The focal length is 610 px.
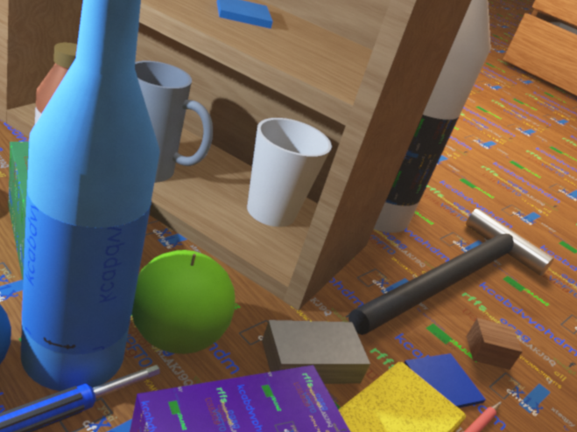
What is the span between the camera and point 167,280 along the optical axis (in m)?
0.453

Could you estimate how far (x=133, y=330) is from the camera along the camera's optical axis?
49.8 cm

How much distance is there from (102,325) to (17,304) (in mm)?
123

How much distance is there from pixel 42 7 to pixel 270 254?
0.379 m

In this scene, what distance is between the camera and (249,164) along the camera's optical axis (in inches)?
29.32

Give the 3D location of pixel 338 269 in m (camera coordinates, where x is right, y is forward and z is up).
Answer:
(0.052, 0.636, -0.056)

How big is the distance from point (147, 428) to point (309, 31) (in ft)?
1.372

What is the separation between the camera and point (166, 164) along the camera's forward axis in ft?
2.140

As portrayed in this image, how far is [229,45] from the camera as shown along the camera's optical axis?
0.510 metres

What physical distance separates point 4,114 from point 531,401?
0.641 meters

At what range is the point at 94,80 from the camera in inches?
12.83

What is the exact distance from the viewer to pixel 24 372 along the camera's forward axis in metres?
0.437

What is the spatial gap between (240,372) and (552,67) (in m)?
1.301

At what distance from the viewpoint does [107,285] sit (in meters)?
0.388

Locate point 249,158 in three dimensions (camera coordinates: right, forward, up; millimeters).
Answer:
(-48, 741, 70)

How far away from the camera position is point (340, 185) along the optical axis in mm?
502

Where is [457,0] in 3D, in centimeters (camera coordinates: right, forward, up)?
(14.1, 50.8, 18.0)
